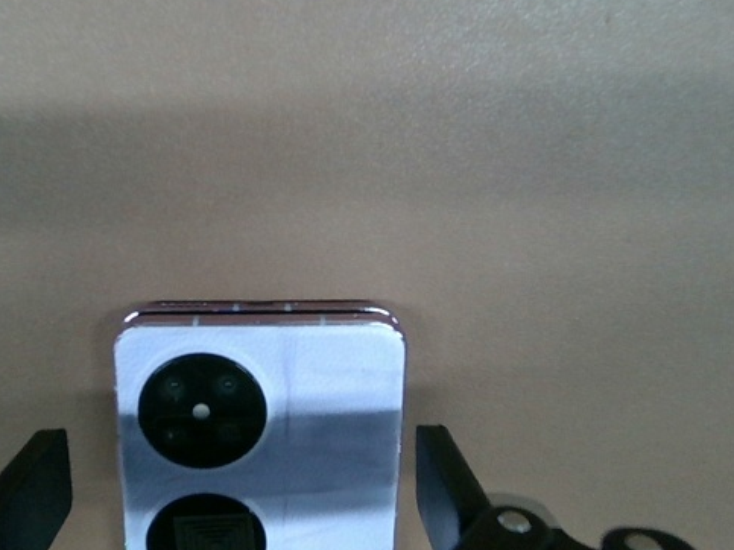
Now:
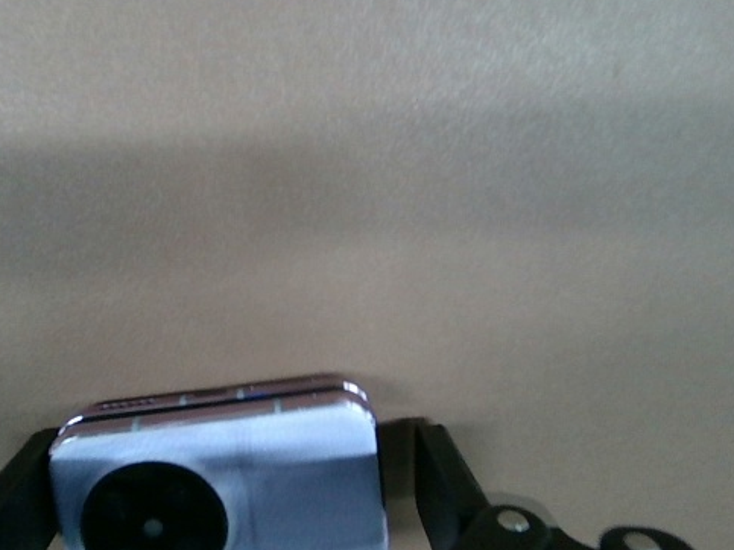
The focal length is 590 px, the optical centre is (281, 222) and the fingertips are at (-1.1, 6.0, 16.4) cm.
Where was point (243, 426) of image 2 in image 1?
[291, 333]
